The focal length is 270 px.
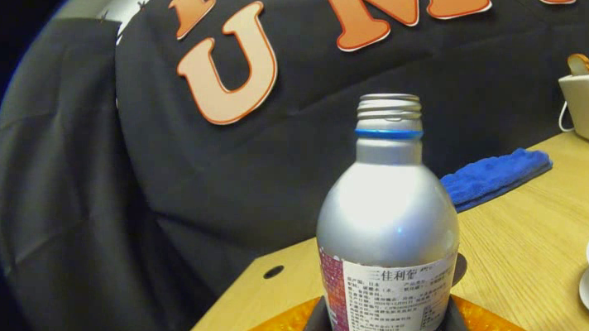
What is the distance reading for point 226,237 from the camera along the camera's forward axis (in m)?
0.733

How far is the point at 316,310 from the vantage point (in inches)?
4.61

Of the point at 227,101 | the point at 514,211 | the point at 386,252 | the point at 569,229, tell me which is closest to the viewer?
the point at 386,252

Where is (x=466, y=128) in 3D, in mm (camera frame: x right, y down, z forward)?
(346, -97, 457)

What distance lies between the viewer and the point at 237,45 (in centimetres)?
57.8

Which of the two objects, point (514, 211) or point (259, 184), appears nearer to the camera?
point (514, 211)

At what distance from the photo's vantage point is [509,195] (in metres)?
0.315

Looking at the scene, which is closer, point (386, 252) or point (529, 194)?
point (386, 252)

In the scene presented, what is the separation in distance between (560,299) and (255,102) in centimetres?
64.3

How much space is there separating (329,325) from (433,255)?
0.078 metres

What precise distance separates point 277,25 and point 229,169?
402mm

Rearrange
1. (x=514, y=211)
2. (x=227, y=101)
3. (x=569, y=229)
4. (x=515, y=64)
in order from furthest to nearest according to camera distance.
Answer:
1. (x=227, y=101)
2. (x=515, y=64)
3. (x=514, y=211)
4. (x=569, y=229)

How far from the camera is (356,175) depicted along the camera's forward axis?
0.321 ft

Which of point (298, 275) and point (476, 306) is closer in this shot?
point (476, 306)

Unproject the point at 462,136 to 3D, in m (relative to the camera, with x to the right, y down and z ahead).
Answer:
(0.339, -0.076, 0.464)

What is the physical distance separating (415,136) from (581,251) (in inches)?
9.75

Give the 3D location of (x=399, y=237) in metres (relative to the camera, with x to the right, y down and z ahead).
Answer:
(0.034, 0.027, 0.080)

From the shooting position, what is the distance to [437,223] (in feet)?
0.267

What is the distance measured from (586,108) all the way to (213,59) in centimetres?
83.8

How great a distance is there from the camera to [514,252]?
7.79 inches

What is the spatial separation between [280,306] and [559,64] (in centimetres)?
81.5

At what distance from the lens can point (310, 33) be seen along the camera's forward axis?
19.99 inches

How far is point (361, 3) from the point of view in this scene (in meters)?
0.446
